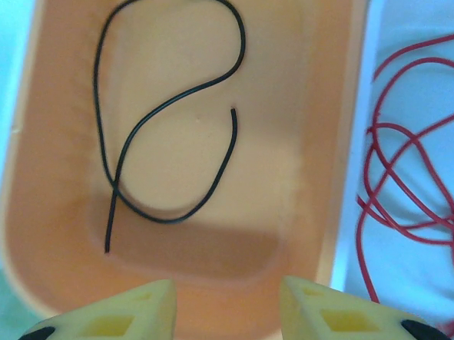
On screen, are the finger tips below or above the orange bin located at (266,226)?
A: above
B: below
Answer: B
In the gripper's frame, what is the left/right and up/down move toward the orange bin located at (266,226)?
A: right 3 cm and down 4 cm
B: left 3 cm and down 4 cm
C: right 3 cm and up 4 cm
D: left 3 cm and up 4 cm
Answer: A
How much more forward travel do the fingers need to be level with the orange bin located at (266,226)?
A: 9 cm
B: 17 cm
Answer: A
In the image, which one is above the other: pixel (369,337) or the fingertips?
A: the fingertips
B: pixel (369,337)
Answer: A
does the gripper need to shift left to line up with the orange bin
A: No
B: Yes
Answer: A
